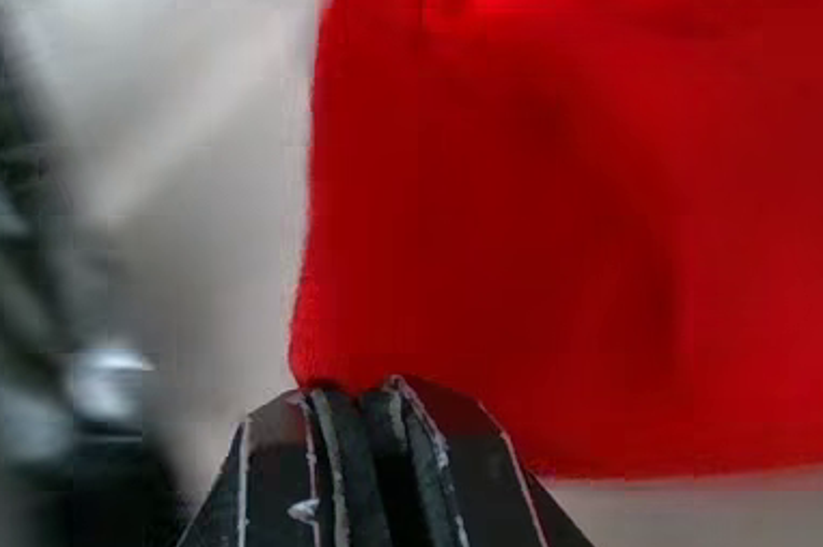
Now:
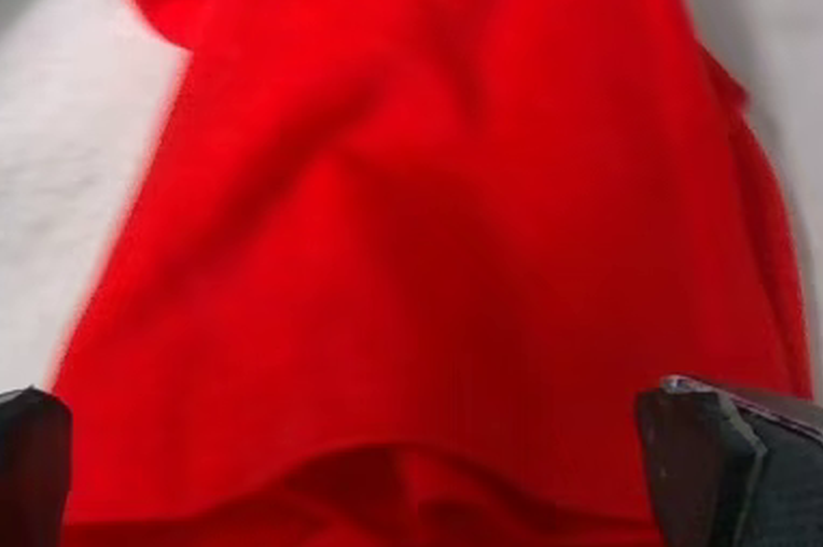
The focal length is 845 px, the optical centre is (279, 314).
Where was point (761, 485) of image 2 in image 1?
on the gripper
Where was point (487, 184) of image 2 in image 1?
out of view
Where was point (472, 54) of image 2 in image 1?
out of view
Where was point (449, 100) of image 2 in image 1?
out of view
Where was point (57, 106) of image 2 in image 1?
out of view
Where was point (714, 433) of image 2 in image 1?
on the gripper
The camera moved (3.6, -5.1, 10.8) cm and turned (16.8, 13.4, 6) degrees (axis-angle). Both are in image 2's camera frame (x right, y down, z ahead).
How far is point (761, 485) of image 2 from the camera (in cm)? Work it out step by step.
In image 1: it moves with the camera, so can't triangulate
Estimated depth ≈ 8.0 cm
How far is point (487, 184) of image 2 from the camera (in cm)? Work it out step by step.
In image 1: out of view, so can't triangulate
Estimated depth ≈ 15.4 cm
